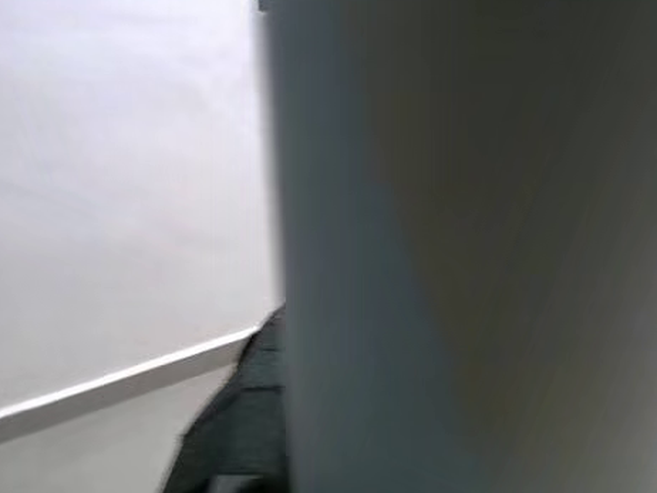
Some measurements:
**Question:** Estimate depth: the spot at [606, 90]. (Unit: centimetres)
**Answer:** Roughly 5.5cm.

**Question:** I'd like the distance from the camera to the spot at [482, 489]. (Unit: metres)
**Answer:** The camera is 0.073m from the spot at [482, 489].

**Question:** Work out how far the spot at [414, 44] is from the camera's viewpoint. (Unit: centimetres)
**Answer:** The depth is 6.0cm.

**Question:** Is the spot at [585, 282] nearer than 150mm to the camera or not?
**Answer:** Yes

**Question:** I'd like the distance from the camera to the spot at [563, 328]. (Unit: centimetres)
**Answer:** Around 6.1cm.

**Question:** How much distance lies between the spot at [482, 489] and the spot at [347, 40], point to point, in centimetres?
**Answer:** approx 5.8cm

